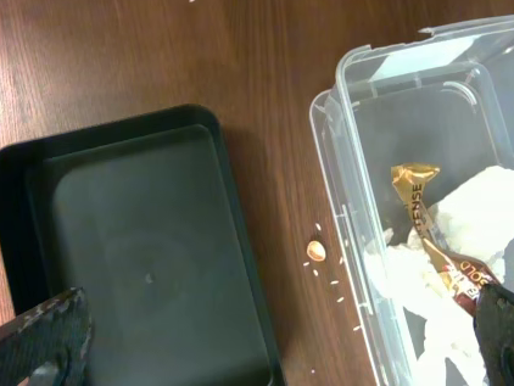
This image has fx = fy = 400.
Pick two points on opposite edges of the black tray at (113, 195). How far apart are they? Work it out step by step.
Actual span ≈ 19.1 cm
Opposite edges: (12, 295), (247, 241)
Span in the image = sqrt((247 - 12)^2 + (295 - 241)^2) = 241 px
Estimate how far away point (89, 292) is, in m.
0.343
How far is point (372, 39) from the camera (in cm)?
40.1
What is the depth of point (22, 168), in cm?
33.9
